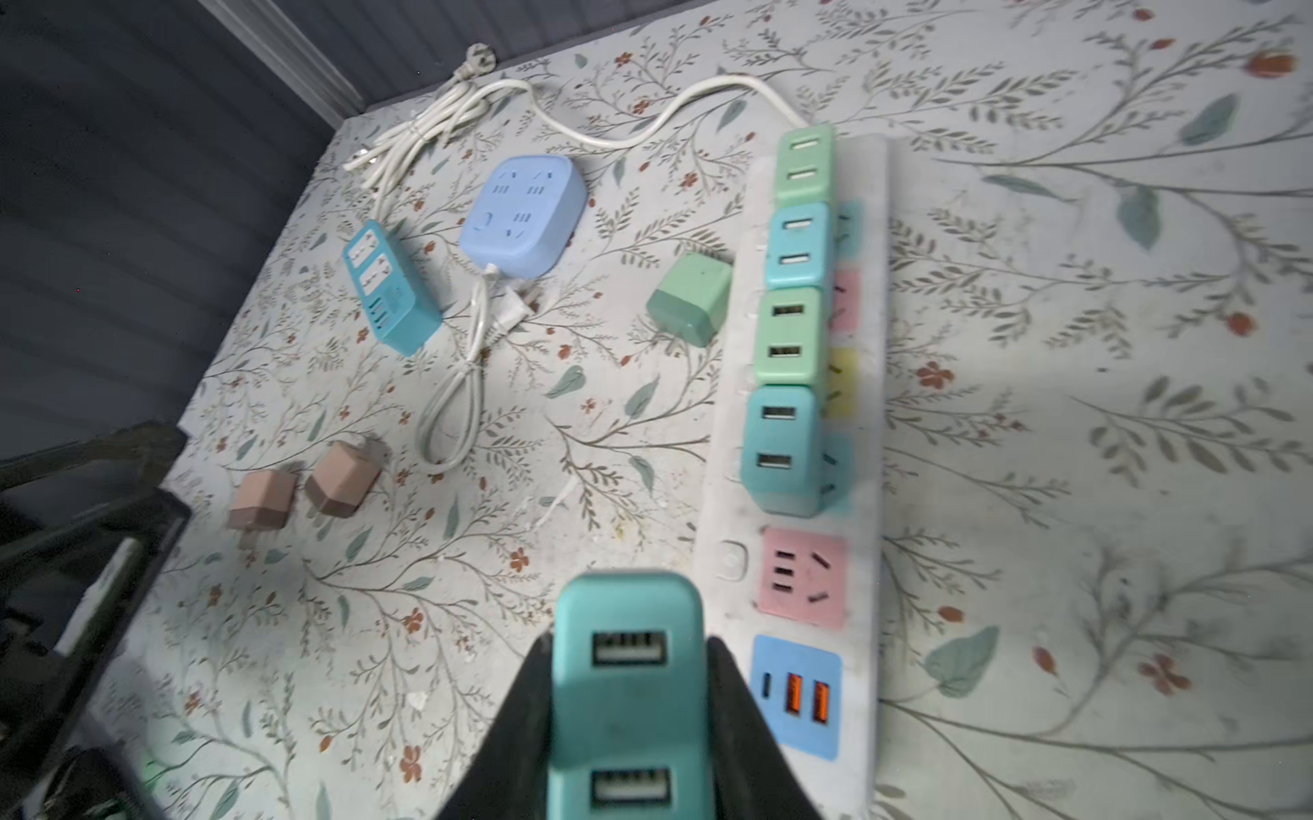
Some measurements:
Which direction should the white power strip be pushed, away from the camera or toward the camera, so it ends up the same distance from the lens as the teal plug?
toward the camera
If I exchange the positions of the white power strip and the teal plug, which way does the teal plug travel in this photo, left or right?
right
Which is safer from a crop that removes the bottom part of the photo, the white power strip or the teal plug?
the white power strip
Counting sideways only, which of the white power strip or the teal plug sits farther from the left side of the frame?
the white power strip
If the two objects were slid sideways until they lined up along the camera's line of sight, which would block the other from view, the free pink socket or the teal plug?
the teal plug
